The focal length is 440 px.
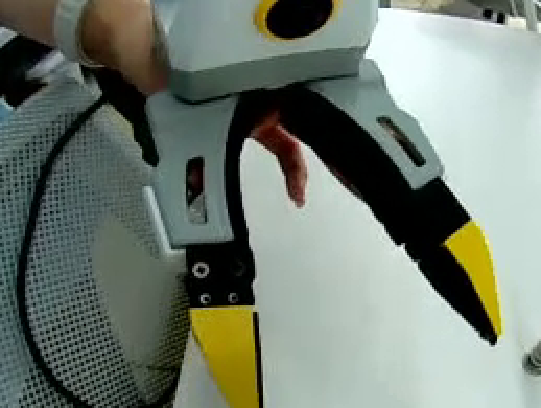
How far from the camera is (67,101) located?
0.247m

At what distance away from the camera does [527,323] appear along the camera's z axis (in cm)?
24.2

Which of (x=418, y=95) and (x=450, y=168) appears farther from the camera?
(x=418, y=95)

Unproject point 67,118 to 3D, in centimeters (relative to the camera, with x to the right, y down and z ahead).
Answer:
(-12.0, -5.8, 24.7)

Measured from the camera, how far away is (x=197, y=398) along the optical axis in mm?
226

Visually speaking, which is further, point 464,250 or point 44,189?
point 44,189

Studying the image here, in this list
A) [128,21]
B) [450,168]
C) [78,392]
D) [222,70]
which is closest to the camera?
[222,70]

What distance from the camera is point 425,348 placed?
0.237 metres

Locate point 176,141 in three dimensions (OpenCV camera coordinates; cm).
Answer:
(-3.3, -2.3, 15.6)

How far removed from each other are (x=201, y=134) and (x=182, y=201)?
0.084 feet

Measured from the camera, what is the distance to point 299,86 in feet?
0.557

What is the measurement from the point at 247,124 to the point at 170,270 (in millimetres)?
161

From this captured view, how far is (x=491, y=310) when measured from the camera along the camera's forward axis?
155mm

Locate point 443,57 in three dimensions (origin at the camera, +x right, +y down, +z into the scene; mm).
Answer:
(219, -203, 532)

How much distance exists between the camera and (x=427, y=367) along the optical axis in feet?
0.748

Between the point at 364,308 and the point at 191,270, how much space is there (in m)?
0.149

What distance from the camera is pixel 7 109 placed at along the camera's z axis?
0.744 ft

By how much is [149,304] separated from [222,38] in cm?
19.3

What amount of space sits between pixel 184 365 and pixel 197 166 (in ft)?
0.458

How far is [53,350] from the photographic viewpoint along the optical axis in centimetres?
20.8

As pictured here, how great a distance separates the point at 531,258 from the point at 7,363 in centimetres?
33.9

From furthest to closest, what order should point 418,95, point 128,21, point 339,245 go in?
point 418,95, point 339,245, point 128,21

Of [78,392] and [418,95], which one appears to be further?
[418,95]
